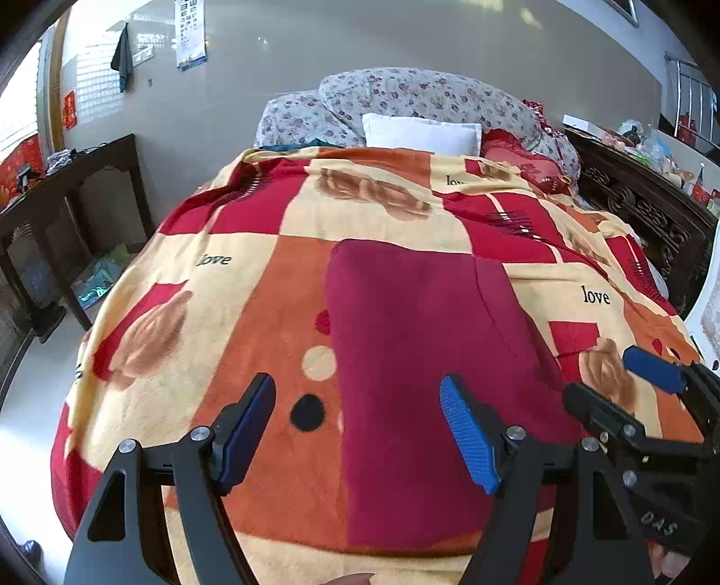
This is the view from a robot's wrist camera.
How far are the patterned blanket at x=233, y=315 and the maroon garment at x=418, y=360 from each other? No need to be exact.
19 centimetres
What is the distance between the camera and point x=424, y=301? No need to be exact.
24 centimetres
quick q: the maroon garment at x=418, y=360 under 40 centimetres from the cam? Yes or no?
yes
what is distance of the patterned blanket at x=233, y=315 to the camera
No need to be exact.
27 centimetres
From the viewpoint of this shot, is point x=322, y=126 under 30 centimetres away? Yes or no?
no
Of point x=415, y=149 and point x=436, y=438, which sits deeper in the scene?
point x=415, y=149
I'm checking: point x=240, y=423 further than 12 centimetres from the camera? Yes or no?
no
